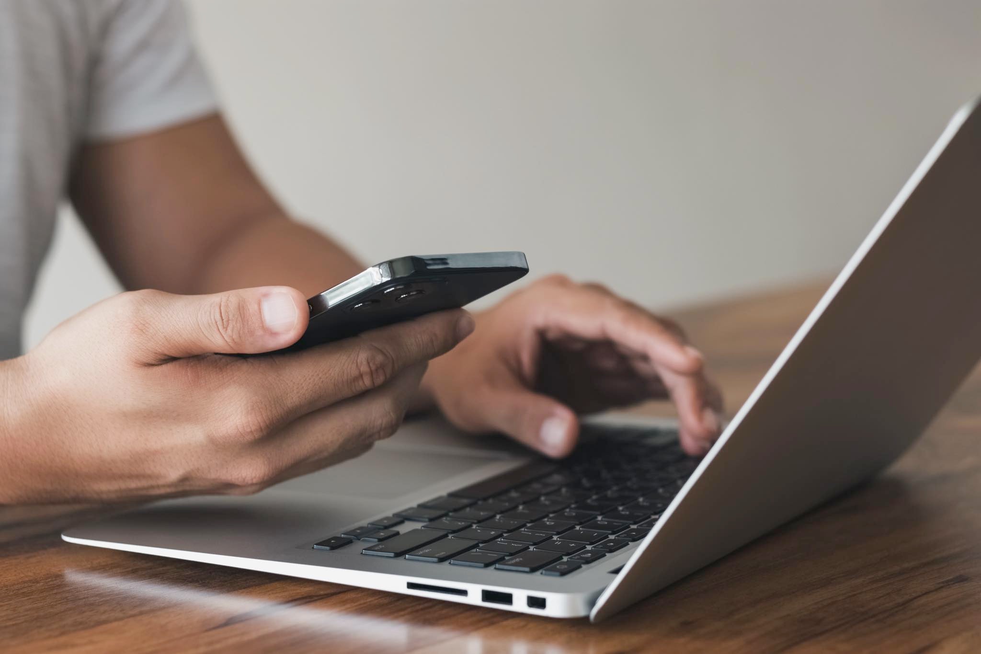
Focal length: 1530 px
Q: Distance, the laptop keyboard near (540, 510) to the smartphone near (406, 291)? Answer in a sentence.
A: The laptop keyboard near (540, 510) and the smartphone near (406, 291) are 158 mm apart.
Q: Find the depth of the spot at (222, 389). Answer in a sentence.
A: Relative to the camera, the spot at (222, 389) sits at a depth of 770 mm.
Q: In terms of distance from the camera, does the smartphone near (406, 291) exceed the spot at (561, 444)?
A: Nope
Q: what is distance between the spot at (13, 450) and the spot at (475, 415)
Reply in plain English.
A: Straight-line distance, the spot at (13, 450) to the spot at (475, 415): 334 mm.
Q: Give the depth of the laptop keyboard relative to the camera. Answer in a sentence.
A: The depth of the laptop keyboard is 817 mm.
Q: Distance from camera: which is greater, the spot at (13, 450) or the spot at (475, 415)? Answer in a sentence.
A: Of the spot at (13, 450) and the spot at (475, 415), the one farther from the camera is the spot at (475, 415).
Q: how far is it the spot at (561, 444) to the spot at (222, 389)
Answer in a sentence.
A: The distance from the spot at (561, 444) to the spot at (222, 389) is 271 mm.
